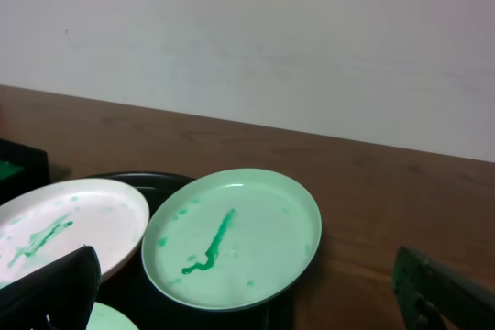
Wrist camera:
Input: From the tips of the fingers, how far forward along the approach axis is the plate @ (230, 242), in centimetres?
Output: Estimated 17.9 cm.
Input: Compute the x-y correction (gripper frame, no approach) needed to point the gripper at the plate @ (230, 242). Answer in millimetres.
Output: To line the gripper up with the plate @ (230, 242) in its own frame, it should move 12 mm to the left and 134 mm down.
